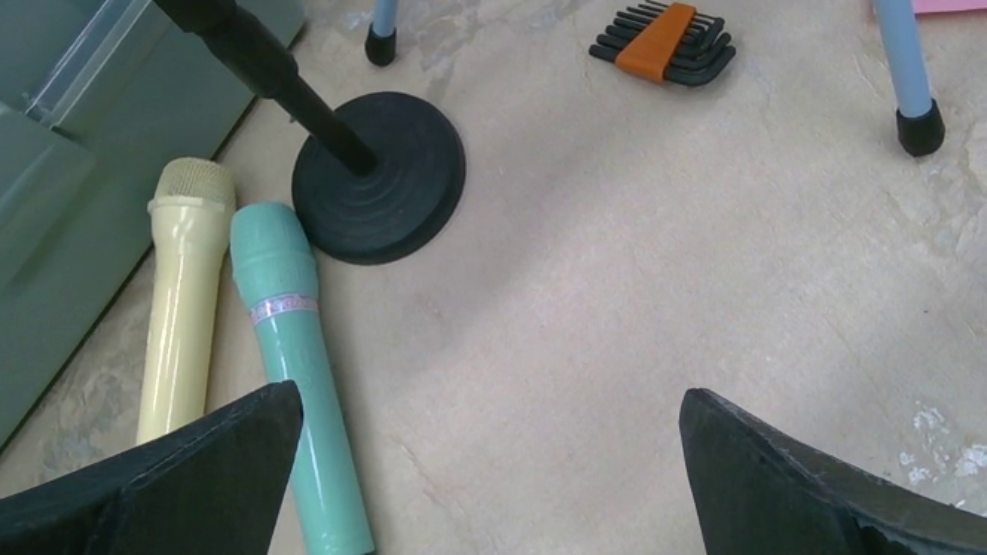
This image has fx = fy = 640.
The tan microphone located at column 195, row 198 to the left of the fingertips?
Yep

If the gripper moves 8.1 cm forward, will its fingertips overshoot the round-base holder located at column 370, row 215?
Nope

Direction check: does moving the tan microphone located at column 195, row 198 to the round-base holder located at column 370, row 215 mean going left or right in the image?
Right

